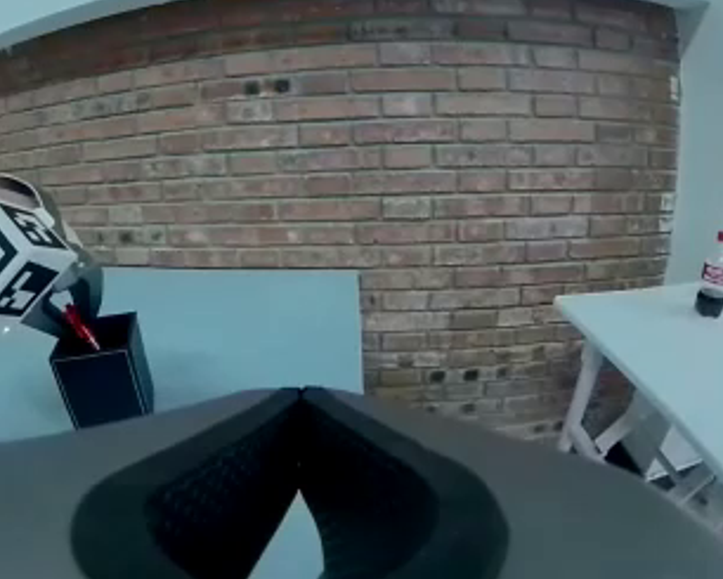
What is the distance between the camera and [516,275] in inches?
34.43

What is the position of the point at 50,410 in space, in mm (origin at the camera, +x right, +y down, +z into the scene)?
(-374, 170, 345)

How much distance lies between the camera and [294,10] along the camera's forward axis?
613mm

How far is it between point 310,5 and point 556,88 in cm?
58.9

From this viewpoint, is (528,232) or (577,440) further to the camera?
(528,232)

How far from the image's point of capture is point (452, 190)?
0.787 meters

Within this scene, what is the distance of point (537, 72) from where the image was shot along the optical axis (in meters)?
0.688

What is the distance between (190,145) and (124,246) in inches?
13.37

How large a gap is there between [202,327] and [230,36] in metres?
0.631

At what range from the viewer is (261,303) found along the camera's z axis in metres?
0.667

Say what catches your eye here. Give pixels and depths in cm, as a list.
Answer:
- marker (81, 327): 31.7 cm
- holder (102, 384): 31.1 cm

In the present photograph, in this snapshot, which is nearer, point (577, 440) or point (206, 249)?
point (577, 440)

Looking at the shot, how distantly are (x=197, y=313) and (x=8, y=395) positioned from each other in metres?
0.338

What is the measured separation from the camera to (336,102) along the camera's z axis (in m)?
0.701

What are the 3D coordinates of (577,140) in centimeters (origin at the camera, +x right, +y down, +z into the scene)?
(52.3, -32.7, 75.1)

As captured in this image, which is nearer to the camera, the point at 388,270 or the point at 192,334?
the point at 192,334

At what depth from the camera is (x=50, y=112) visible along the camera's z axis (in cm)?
65.4

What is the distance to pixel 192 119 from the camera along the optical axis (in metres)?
0.695
